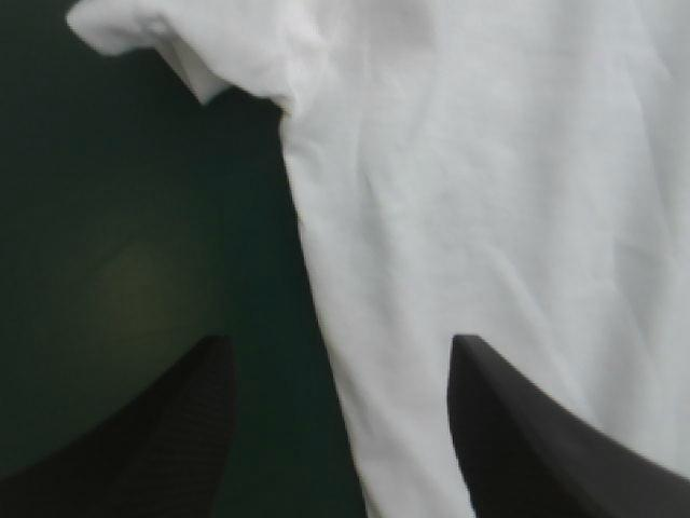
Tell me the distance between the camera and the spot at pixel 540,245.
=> 190 mm
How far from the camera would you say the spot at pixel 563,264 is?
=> 190 mm
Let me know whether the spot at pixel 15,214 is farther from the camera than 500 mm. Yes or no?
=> no
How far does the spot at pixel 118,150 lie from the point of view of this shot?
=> 186 mm
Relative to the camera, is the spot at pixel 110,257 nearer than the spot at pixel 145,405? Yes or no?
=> no
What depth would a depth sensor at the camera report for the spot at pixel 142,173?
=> 187 mm
